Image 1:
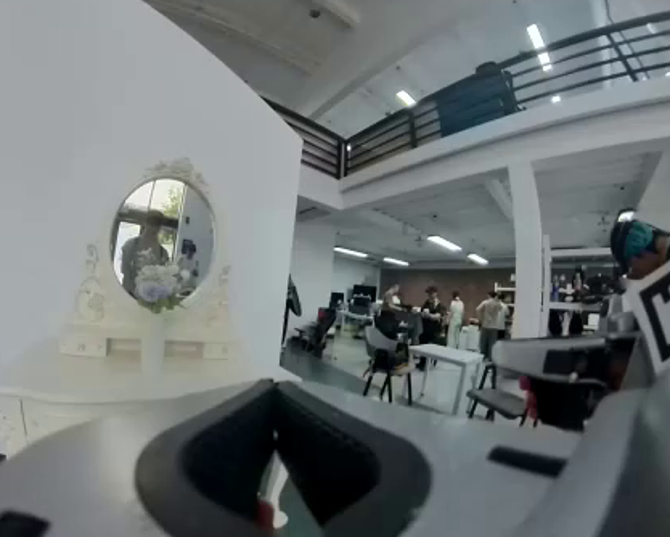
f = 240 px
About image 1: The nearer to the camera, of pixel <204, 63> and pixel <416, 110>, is pixel <204, 63>.
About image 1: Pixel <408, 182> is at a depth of two hundred eighty-one centimetres.
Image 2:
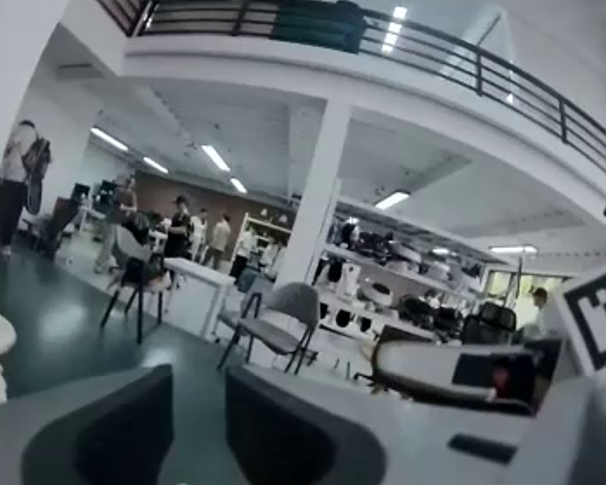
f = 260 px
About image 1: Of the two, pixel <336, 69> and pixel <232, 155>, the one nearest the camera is pixel <232, 155>.
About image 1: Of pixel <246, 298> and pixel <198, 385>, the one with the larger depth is pixel <246, 298>.
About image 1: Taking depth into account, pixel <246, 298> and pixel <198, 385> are fifty-two centimetres apart.
